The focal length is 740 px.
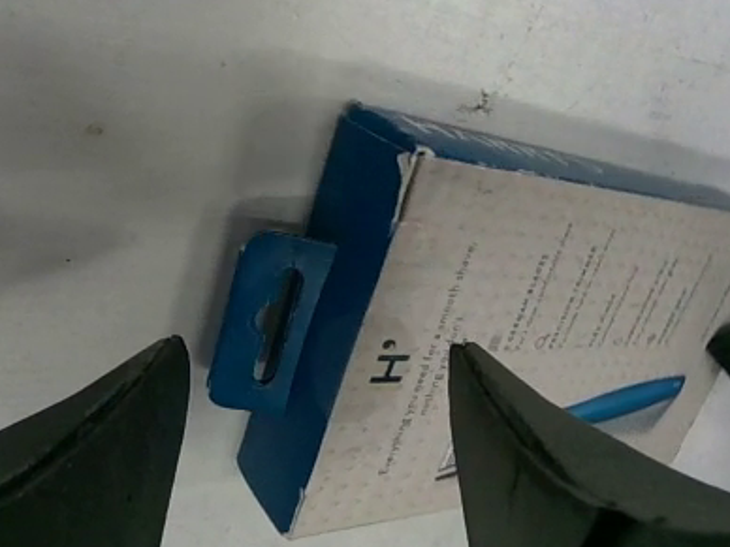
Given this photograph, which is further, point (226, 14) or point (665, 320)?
point (665, 320)

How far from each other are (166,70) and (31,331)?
0.224 feet

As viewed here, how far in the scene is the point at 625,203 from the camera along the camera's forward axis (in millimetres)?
211

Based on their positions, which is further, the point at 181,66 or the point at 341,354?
the point at 341,354

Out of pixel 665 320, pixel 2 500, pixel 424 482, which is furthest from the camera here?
pixel 665 320

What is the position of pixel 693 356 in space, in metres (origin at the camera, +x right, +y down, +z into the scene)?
(0.123, 0.031, 0.280)

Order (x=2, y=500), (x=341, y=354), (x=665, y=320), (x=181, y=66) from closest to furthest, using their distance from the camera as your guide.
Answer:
(x=2, y=500) → (x=181, y=66) → (x=341, y=354) → (x=665, y=320)

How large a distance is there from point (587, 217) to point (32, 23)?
0.144 m

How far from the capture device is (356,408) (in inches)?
7.50

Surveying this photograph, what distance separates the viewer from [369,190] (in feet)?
0.577

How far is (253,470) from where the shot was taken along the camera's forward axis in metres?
0.217

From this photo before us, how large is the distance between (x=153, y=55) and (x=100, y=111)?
0.016 meters

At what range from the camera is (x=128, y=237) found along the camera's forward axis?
0.565 ft

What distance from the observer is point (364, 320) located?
0.177 m

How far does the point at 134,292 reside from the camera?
180 millimetres

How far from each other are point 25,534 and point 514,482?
57mm

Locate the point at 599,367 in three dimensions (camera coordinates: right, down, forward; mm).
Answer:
(77, 31, 245)

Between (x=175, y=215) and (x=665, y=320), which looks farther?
(x=665, y=320)

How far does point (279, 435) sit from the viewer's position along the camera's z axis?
0.205 metres

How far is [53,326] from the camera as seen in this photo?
172 mm

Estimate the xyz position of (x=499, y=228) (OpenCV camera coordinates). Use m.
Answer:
(0.034, -0.011, 0.187)

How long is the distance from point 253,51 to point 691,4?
154mm

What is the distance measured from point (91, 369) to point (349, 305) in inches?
2.62
